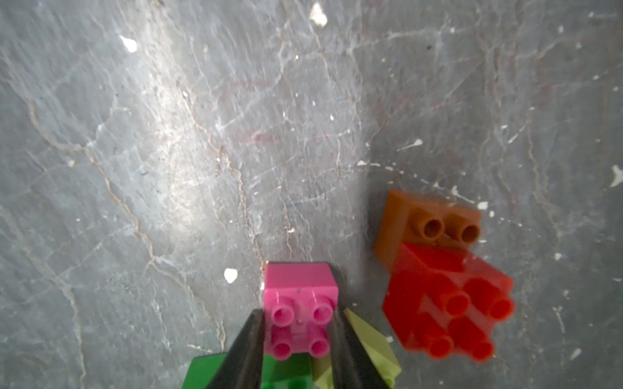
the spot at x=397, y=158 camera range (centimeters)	10.1
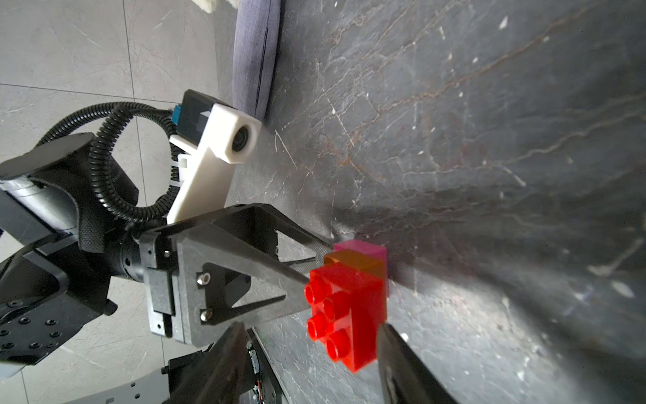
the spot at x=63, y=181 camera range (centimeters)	13.7
